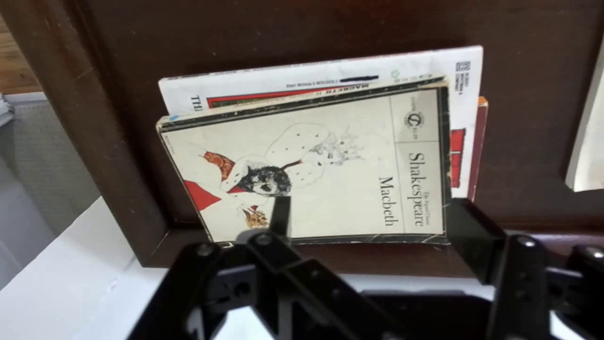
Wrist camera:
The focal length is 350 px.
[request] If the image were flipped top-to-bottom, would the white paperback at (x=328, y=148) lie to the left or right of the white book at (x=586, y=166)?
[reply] left
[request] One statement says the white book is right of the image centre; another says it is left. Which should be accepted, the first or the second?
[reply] the first
